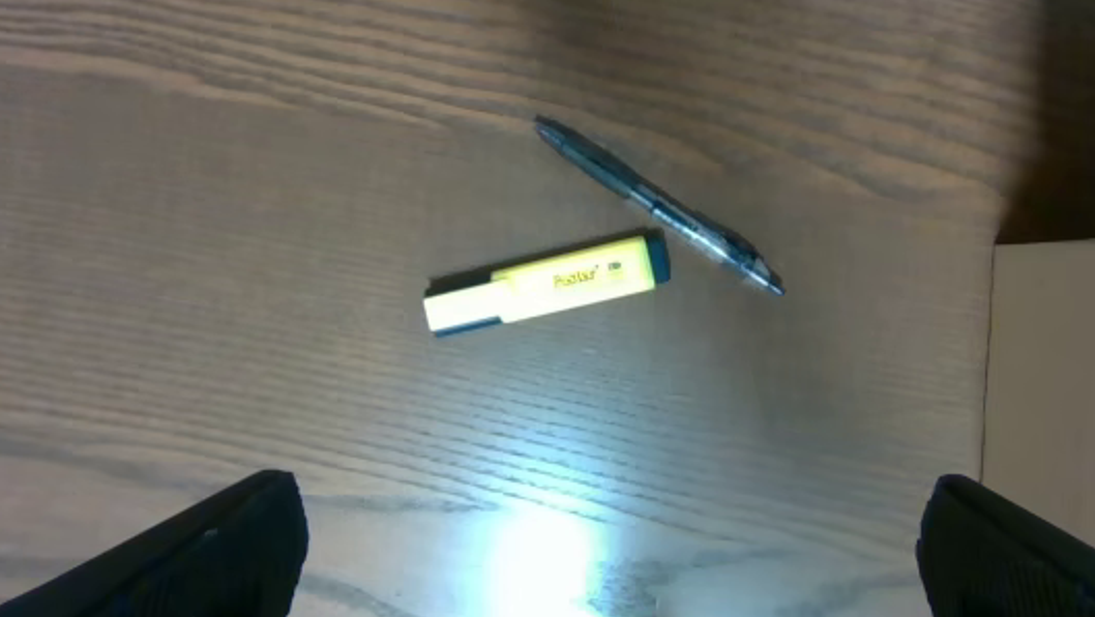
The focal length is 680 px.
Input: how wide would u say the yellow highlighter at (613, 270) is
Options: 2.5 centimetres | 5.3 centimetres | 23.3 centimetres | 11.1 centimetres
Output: 2.5 centimetres
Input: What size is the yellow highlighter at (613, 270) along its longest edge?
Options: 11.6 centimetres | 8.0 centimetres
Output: 11.6 centimetres
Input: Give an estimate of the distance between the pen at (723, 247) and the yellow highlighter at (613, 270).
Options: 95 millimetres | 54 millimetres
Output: 54 millimetres
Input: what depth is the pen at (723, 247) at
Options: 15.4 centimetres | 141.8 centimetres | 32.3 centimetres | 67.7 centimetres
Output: 32.3 centimetres
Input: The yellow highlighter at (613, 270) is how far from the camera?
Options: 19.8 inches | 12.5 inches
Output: 12.5 inches
